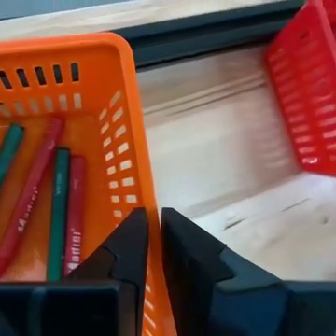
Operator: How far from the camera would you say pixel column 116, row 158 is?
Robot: About 14.3 centimeters
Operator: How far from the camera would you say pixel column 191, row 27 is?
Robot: About 17.9 centimeters
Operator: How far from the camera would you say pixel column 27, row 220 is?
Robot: About 14.7 centimeters
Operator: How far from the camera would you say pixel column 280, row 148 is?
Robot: About 21.5 centimeters
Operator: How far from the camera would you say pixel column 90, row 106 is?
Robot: About 15.1 centimeters
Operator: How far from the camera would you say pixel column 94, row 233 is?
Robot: About 16.1 centimeters
